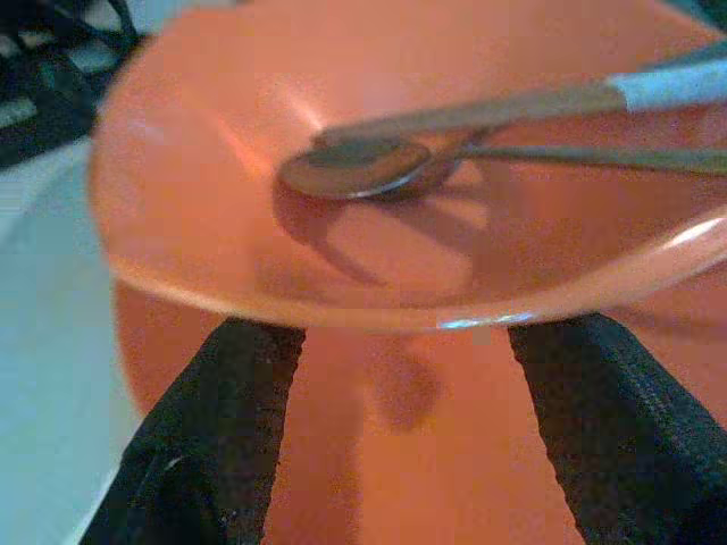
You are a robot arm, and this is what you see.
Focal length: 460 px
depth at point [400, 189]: 17cm
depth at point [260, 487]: 7cm
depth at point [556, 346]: 8cm
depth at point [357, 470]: 12cm
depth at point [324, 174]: 17cm
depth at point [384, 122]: 17cm
